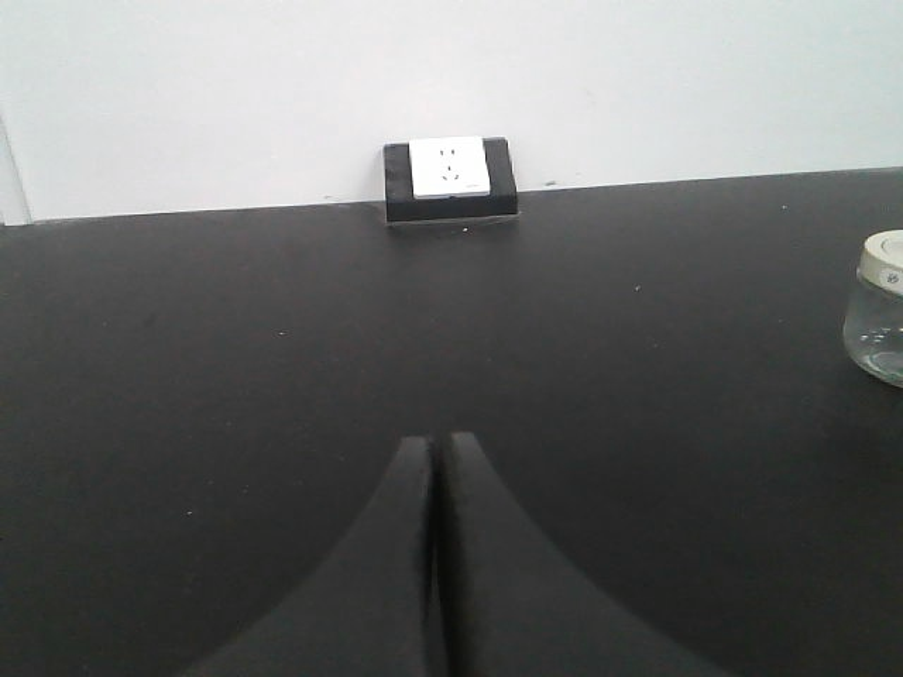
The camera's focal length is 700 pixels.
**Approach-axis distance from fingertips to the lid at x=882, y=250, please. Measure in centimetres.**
About 29.6 centimetres

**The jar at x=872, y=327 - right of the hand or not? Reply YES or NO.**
YES

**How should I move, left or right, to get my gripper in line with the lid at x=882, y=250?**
Right

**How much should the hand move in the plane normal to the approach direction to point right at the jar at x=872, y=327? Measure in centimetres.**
Right: 26.7 centimetres, down: 9.6 centimetres

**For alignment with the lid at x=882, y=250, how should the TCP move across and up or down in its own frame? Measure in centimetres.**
Right: 26.8 centimetres, down: 5.0 centimetres

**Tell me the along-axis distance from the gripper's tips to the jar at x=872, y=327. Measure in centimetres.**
About 28.7 centimetres

